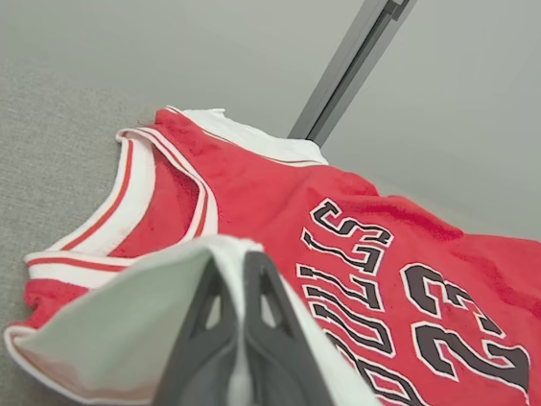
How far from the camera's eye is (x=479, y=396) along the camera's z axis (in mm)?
259

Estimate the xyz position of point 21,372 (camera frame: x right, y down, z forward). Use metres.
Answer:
(-0.095, 0.065, 0.170)

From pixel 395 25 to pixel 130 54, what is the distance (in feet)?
1.228

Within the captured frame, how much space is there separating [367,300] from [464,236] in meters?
0.169

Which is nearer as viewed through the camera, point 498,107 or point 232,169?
point 232,169

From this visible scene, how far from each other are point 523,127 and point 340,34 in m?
0.354

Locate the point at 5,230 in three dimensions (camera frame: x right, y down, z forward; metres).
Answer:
(-0.126, 0.013, 0.216)

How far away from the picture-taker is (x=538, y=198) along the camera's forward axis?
87.9cm

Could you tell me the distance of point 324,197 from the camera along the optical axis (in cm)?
35.3

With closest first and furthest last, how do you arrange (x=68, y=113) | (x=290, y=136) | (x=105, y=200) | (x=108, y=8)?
(x=105, y=200)
(x=68, y=113)
(x=108, y=8)
(x=290, y=136)

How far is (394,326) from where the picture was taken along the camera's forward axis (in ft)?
0.927

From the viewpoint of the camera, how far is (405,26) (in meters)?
0.683

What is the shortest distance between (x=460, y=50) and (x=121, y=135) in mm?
570

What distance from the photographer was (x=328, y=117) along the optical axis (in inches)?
29.79

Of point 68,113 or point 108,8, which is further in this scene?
point 108,8

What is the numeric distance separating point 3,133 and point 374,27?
1.825ft

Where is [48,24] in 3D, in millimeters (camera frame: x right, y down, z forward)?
(-301, -242, 636)

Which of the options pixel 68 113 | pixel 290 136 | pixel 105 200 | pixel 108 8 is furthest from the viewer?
pixel 290 136

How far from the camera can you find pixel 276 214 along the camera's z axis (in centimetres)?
32.0

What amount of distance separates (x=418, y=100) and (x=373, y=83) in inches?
3.18

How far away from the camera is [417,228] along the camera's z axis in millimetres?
387

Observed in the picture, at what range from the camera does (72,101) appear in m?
0.338

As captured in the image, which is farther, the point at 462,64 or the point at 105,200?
the point at 462,64
